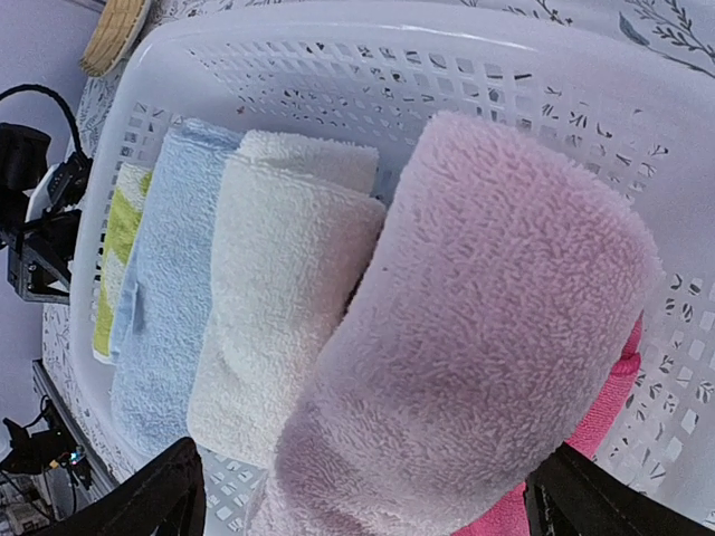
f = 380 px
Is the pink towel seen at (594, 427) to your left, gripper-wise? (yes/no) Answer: No.
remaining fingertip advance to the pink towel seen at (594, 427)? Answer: 1.8 centimetres.
